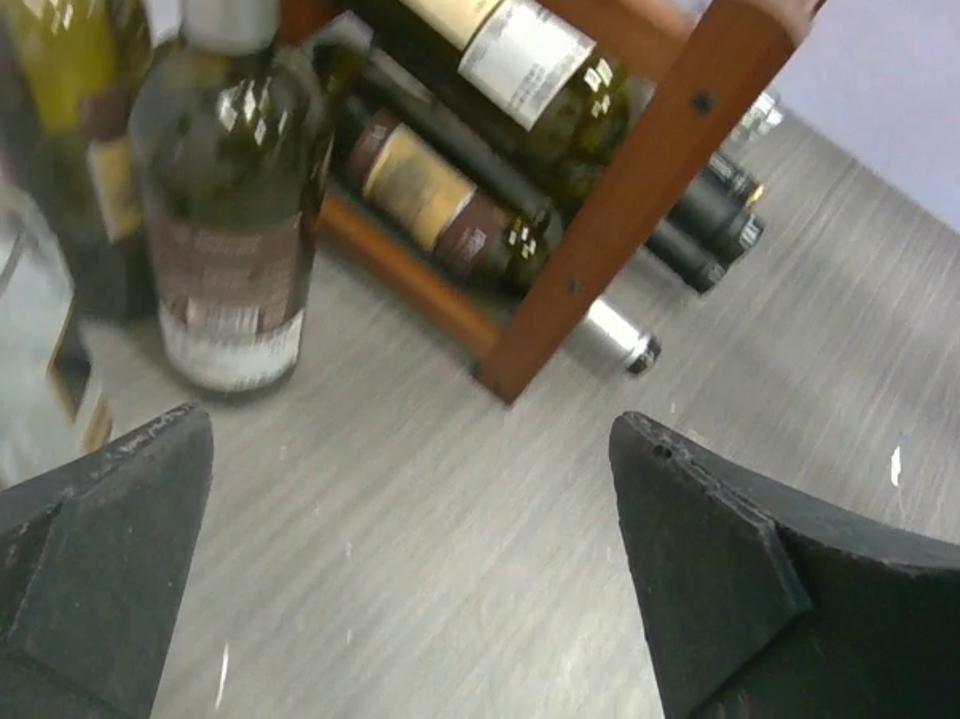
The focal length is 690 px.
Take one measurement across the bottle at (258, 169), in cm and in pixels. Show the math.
Physical size ≈ 6.6 cm
Edge pixels: (140, 188), (326, 159)
Apparent size = √((326 - 140)² + (188 - 159)²) = 188 px
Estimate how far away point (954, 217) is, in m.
0.63
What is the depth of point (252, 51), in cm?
21.1
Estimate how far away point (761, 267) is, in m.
0.54
